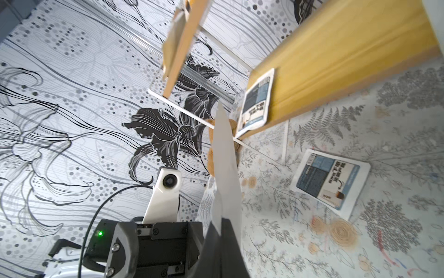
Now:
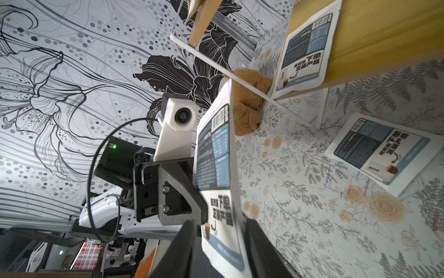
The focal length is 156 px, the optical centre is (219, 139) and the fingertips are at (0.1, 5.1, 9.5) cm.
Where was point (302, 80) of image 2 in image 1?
[253, 121]
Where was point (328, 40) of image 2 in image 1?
[268, 93]
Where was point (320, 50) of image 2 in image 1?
[263, 100]
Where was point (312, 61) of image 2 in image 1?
[259, 108]
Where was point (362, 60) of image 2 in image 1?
[288, 105]
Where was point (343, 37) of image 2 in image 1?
[277, 92]
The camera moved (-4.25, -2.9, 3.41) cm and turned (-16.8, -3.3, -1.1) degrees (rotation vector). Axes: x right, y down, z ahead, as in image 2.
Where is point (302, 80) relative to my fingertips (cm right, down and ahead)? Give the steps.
In image 1: (253, 121)
Lens distortion: small
Without the rotation = (253, 121) rotated by (16.8, 3.3, 1.1) degrees = (267, 72)
Shift in x = 267 - 302 = -35 px
Pixels from centre = 267 - 219 = 48 px
Depth = (focal length * move right - pixels from centre * move ahead) / shift = (156 * (-4.25) - 48 * 3.41) / (-35) = (-663 - 163.68) / (-35) = -826.68 / (-35) = 23.6 cm
Right of the camera ≈ 12.6 cm
Down from the camera ≈ -8.3 cm
Offset = (right, down, depth) - fingertips = (12.6, -8.3, 23.6) - (0.1, 5.1, 9.5) = (12.5, -13.4, 14.1) cm
Between the fingers? no
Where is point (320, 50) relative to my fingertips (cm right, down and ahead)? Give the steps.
In image 1: (263, 100)
Lens distortion: small
Without the rotation = (263, 100) rotated by (16.8, 3.3, 1.1) degrees = (281, 46)
Shift in x = 281 - 320 = -39 px
Pixels from centre = 281 - 219 = 62 px
Depth = (focal length * move right - pixels from centre * move ahead) / shift = (156 * (-4.25) - 62 * 3.41) / (-39) = (-663 - 211.42) / (-39) = -874.42 / (-39) = 22.4 cm
Right of the camera ≈ 14.5 cm
Down from the camera ≈ -11.9 cm
Offset = (right, down, depth) - fingertips = (14.5, -11.9, 22.4) - (0.1, 5.1, 9.5) = (14.4, -17.0, 12.9) cm
Between the fingers? no
